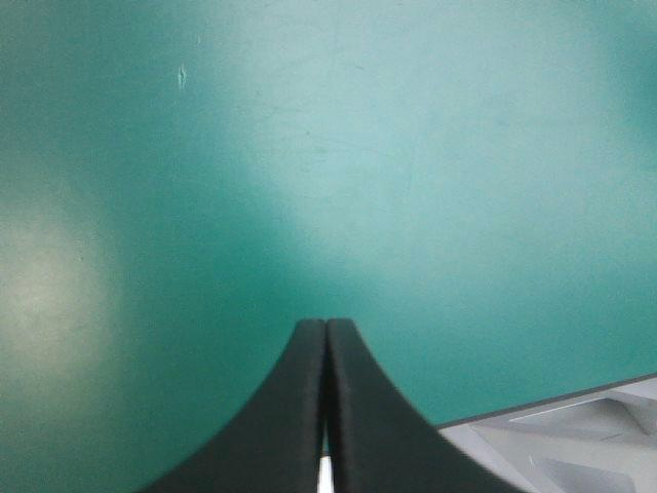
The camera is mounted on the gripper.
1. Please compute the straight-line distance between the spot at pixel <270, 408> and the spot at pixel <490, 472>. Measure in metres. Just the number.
0.033
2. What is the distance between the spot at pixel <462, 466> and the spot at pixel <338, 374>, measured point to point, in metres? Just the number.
0.031
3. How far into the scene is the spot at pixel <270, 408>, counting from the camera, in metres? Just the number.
0.079
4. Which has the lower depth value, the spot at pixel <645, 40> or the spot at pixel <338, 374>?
spot at pixel <338, 374>
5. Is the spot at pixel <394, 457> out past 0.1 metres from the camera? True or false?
false
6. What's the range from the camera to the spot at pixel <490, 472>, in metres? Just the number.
0.063
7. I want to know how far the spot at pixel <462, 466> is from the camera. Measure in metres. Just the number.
0.063
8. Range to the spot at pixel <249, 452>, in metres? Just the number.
0.067
